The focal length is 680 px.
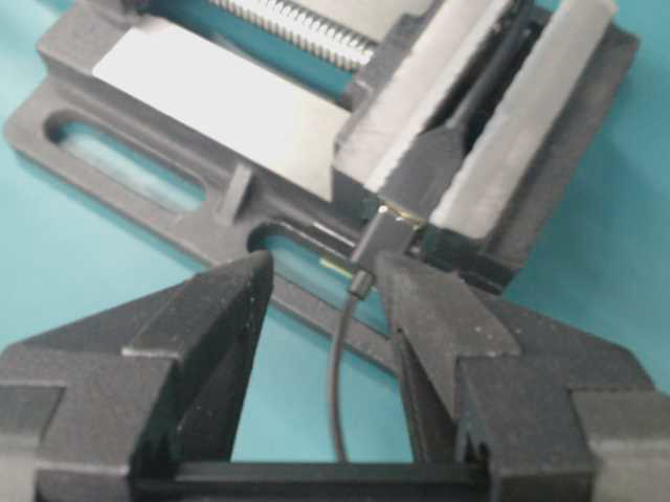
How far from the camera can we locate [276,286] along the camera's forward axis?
9.61 inches

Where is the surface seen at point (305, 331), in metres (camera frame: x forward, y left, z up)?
(0.249, 0.009, -0.026)

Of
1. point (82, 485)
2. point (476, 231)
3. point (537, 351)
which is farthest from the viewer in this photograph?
point (476, 231)

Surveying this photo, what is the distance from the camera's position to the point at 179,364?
8.7cm

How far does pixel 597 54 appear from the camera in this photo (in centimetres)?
23.0

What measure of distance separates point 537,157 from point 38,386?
17.5cm

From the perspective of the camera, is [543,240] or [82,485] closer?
[82,485]

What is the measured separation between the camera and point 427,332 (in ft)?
0.352

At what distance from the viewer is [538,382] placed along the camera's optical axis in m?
0.083

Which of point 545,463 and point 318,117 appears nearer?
point 545,463

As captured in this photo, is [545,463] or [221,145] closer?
[545,463]

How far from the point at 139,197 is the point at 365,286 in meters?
0.108

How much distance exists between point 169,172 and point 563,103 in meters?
0.152

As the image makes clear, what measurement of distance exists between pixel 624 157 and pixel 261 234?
0.154 metres

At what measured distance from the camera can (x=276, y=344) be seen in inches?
9.68

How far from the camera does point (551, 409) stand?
78 mm

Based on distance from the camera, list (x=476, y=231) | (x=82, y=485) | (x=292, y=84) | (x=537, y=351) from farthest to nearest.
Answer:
(x=292, y=84)
(x=476, y=231)
(x=537, y=351)
(x=82, y=485)

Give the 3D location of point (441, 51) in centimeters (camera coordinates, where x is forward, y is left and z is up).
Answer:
(22.4, -3.6, 6.9)

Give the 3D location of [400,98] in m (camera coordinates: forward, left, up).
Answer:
(0.217, -0.022, 0.051)

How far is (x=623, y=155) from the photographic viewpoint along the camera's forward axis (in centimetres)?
28.3

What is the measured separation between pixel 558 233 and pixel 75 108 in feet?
0.656

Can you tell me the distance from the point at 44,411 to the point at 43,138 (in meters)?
0.220

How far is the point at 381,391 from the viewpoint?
0.239 m
